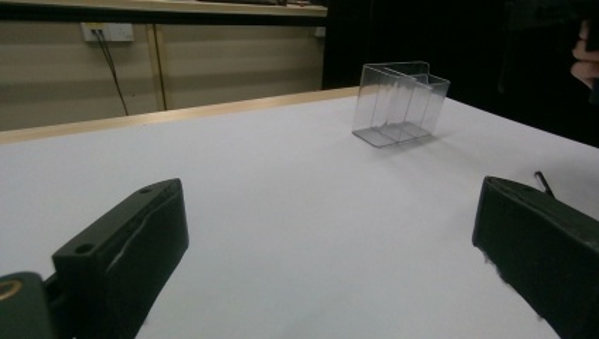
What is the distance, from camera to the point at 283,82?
1.798 meters

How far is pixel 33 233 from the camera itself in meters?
0.238

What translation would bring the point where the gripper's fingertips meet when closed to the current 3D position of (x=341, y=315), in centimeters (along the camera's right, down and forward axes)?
(1.8, 9.0, 9.0)

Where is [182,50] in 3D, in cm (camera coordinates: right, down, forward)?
(-53.8, -55.1, 140.2)

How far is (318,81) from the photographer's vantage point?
1951mm

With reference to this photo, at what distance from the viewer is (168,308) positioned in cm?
19.6

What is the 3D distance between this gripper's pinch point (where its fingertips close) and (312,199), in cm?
19.9

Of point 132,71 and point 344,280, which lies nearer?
point 344,280

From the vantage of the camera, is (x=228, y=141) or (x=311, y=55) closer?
(x=228, y=141)

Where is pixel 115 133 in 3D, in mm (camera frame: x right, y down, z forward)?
(-236, -47, 389)

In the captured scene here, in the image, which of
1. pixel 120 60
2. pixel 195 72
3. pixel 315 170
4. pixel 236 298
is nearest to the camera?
pixel 236 298

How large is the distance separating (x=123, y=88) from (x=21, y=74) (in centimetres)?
32.8

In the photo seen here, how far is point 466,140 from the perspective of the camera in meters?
0.478

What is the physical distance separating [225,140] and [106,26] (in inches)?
45.03

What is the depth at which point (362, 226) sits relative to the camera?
283 millimetres

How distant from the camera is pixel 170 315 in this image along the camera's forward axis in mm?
192

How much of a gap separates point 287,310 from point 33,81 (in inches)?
55.55

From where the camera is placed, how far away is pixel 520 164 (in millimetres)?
425

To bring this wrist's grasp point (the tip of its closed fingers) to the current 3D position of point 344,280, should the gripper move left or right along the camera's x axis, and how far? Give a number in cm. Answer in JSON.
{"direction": "right", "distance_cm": 2.3}

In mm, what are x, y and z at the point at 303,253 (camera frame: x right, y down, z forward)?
(2, 68, 248)

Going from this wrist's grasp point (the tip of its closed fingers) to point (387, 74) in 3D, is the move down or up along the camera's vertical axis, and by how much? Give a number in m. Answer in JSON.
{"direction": "up", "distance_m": 0.128}

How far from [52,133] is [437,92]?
54.1cm

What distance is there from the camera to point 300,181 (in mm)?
338

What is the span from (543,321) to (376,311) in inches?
4.66

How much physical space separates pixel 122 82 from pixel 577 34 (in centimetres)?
147.6

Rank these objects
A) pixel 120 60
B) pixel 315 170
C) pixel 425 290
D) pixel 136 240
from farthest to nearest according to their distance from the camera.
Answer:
1. pixel 120 60
2. pixel 315 170
3. pixel 425 290
4. pixel 136 240

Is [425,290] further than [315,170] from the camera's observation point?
No
